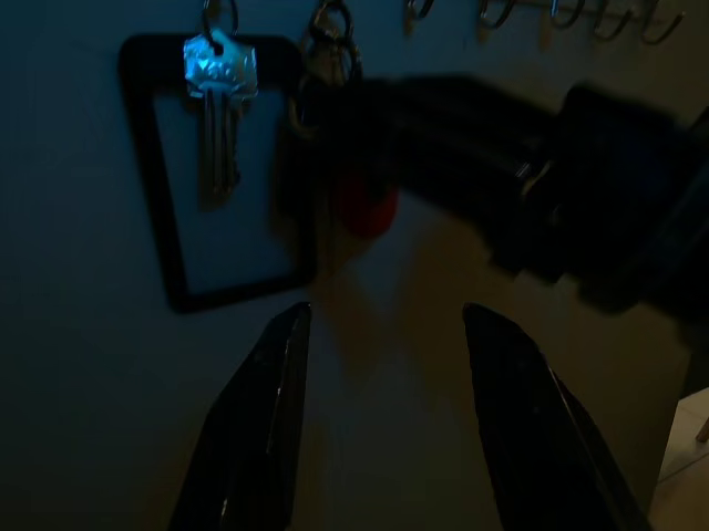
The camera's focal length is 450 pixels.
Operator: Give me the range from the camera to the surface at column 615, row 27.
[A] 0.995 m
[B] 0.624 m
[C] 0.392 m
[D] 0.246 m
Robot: [D] 0.246 m
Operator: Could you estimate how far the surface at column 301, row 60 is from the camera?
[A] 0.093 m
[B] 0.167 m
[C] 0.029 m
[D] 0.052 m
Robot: [B] 0.167 m
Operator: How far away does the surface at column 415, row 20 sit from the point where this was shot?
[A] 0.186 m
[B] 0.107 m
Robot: [A] 0.186 m
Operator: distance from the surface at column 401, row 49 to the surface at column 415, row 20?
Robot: 0.013 m.
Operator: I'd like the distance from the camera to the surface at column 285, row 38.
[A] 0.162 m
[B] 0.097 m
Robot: [A] 0.162 m
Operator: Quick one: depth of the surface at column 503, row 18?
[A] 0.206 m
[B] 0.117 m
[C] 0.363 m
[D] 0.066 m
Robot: [A] 0.206 m
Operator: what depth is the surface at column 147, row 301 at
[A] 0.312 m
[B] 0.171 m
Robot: [B] 0.171 m
